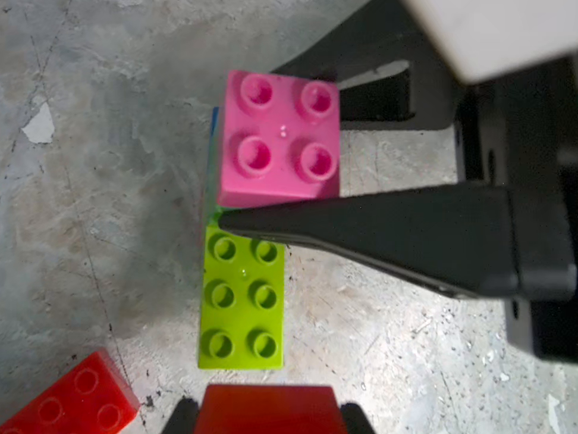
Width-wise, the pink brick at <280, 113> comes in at 3.3 centimeters.
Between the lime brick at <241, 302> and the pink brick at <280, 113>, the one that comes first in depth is the pink brick.
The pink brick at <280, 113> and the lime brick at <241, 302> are 6.6 centimeters apart.
